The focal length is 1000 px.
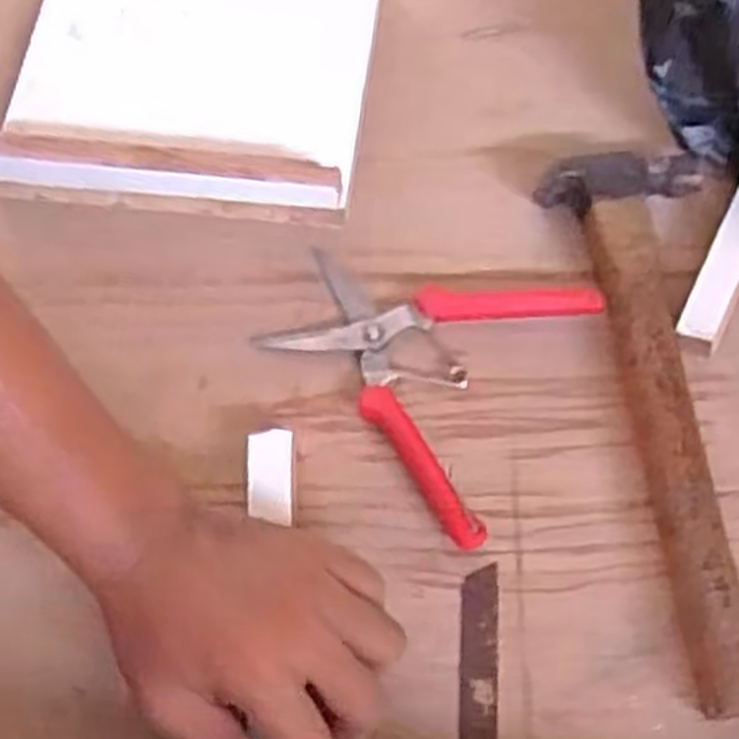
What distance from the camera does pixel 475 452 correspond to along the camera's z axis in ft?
1.669

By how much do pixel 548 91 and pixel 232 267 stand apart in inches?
8.52

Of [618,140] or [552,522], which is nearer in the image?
[552,522]

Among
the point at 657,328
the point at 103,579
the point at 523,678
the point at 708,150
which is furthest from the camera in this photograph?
the point at 708,150

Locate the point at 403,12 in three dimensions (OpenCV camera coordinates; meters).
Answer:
(0.022, -0.216, 0.630)

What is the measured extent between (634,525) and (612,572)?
0.027 meters

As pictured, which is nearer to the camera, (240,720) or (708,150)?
(240,720)

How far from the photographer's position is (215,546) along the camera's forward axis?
427mm

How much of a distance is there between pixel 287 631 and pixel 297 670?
1.7cm

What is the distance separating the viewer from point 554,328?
1.762 ft

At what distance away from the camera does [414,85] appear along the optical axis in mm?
605

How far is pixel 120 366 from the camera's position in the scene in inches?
21.23

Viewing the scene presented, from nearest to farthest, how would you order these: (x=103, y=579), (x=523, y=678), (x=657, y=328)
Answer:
(x=103, y=579)
(x=523, y=678)
(x=657, y=328)

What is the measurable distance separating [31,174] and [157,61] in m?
0.108

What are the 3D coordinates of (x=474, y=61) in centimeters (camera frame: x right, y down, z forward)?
(6.4, -18.5, 61.7)

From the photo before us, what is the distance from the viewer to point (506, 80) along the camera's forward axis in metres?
0.610

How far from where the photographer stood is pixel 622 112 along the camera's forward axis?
0.593 m

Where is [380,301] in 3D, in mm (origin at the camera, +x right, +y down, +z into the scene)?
(7, -36, 547)

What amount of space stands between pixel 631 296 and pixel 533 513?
127 millimetres

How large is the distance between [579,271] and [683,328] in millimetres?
66

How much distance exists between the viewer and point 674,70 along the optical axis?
0.543m

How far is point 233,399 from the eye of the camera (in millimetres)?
530

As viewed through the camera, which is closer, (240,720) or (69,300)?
(240,720)
